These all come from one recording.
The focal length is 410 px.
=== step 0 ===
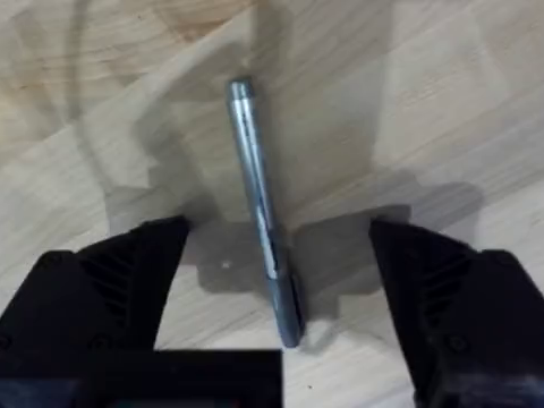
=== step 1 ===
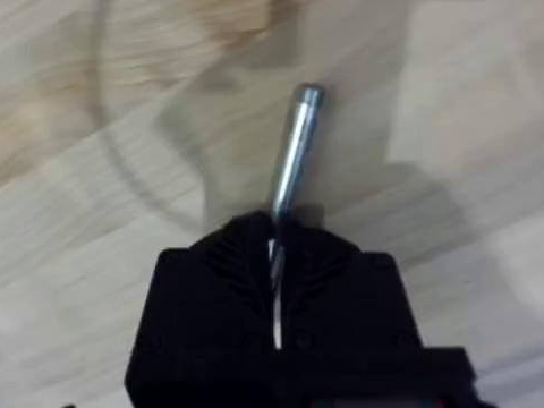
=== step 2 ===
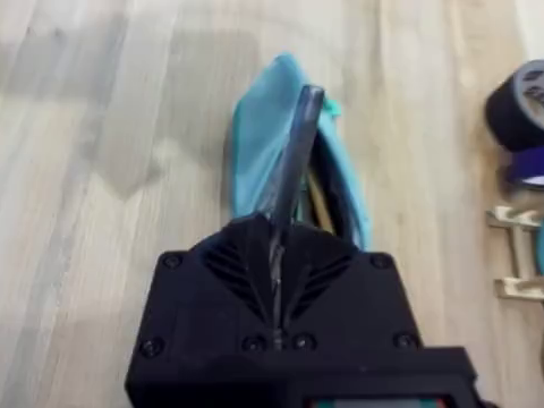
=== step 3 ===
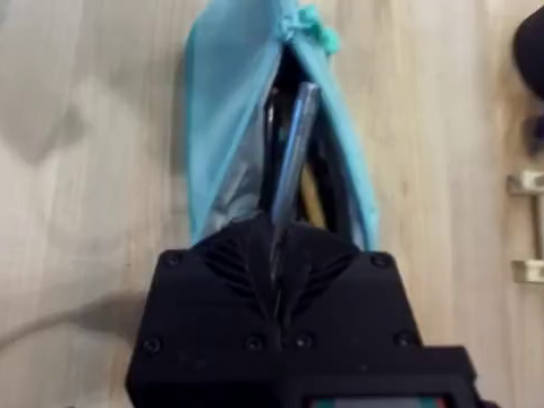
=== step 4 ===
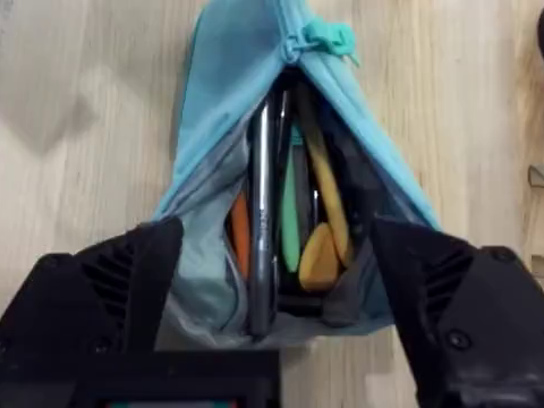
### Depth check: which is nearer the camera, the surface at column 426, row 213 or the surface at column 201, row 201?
The surface at column 426, row 213 is closest.

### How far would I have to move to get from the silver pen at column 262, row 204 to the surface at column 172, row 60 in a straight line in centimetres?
Around 12.6 cm, point to point.

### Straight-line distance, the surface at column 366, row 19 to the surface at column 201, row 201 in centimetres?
Around 19.4 cm, point to point.

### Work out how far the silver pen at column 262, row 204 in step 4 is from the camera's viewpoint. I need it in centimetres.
I'd estimate 22.7 cm.

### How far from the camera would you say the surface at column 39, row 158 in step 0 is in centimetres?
That's 19.1 cm.

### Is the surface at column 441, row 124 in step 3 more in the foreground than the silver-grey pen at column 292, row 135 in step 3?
Nope.

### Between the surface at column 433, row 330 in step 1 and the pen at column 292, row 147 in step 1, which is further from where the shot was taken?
Probably the surface at column 433, row 330 in step 1.

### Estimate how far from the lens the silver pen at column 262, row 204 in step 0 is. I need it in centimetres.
Close to 19.1 cm.

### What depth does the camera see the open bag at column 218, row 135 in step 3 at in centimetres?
The camera is 22.2 cm from the open bag at column 218, row 135 in step 3.

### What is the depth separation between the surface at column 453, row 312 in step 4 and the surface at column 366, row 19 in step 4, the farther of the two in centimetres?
Something like 19.0 cm.

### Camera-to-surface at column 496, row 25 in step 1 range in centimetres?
Roughly 17.2 cm from the viewpoint.

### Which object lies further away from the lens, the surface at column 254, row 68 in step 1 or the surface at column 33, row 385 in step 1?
That would be the surface at column 33, row 385 in step 1.

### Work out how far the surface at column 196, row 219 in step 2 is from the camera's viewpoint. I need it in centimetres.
It's roughly 36.3 cm from the lens.

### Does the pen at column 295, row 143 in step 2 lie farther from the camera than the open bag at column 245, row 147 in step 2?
Nope.

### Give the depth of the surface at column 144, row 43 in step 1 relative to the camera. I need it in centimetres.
It's roughly 17.7 cm from the lens.

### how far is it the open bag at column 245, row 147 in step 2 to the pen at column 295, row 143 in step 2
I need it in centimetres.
16.9 cm

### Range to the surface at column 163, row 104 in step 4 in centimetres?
The surface at column 163, row 104 in step 4 sits about 27.2 cm away.

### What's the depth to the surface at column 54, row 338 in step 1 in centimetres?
The depth is 24.1 cm.

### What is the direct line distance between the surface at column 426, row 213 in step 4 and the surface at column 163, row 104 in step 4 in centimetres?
Approximately 18.0 cm.

